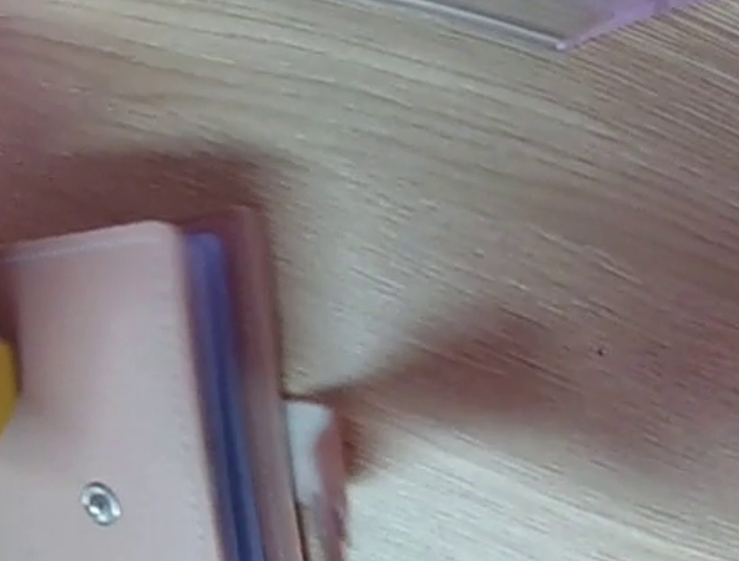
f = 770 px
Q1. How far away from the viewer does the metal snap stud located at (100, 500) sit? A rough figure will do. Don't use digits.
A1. Fourteen centimetres

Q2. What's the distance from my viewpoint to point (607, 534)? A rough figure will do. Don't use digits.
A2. Fourteen centimetres

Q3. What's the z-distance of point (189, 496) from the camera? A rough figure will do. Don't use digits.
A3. Thirteen centimetres

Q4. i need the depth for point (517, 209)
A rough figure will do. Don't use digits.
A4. Fourteen centimetres

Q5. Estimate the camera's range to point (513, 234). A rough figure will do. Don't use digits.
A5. Fourteen centimetres

